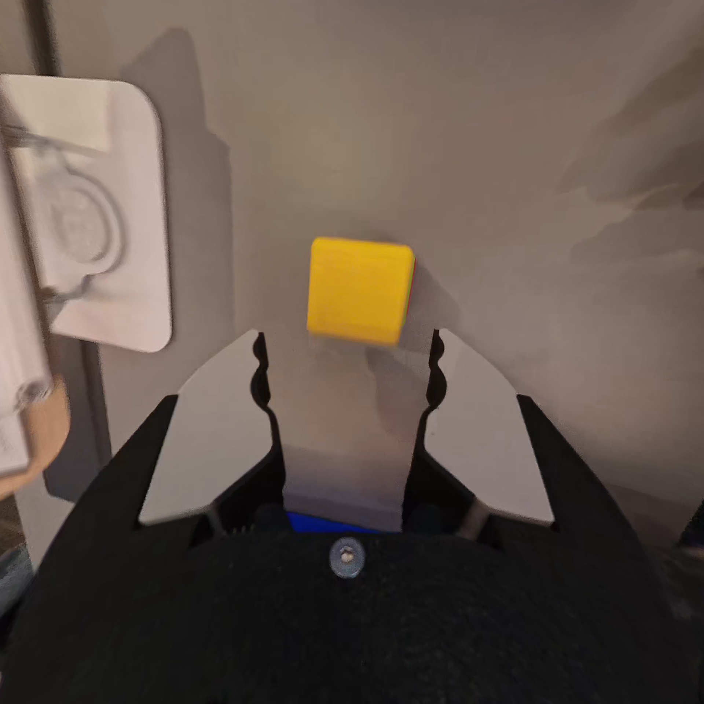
(1) Please verify whether the lens is less than 10 inches from the yellow cube at x=360, y=291.
Solution: yes
(2) Please give distance of point x=517, y=333 from point x=225, y=357. Measure in inches. No need to be exact. Leave out the unit.
Solution: 9
(3) From the camera, how far is point x=517, y=333 in inches? No need to be exact. Leave out the unit.
Solution: 9
(4) What's the depth of point x=166, y=308 in this frame in inches? No need to be exact. Leave out the unit.
Solution: 11
